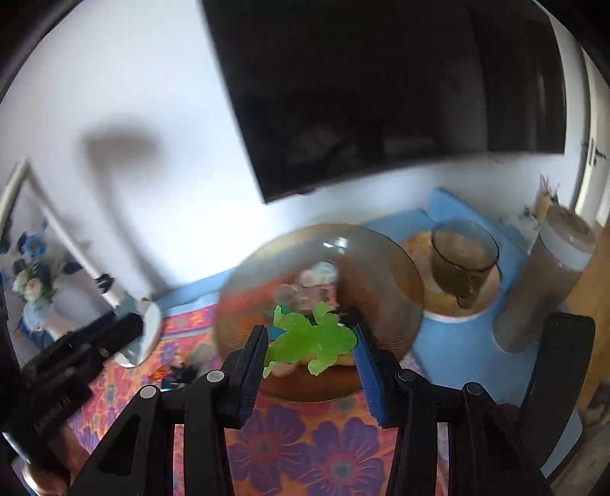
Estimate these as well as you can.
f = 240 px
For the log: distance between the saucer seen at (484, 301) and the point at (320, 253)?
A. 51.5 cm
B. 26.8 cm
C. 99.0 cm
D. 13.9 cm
B. 26.8 cm
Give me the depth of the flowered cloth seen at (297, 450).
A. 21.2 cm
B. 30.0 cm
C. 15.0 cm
A. 21.2 cm
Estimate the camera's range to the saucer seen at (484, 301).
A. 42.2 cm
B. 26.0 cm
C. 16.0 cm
B. 26.0 cm
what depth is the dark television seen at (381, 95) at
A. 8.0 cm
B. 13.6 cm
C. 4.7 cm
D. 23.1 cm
D. 23.1 cm
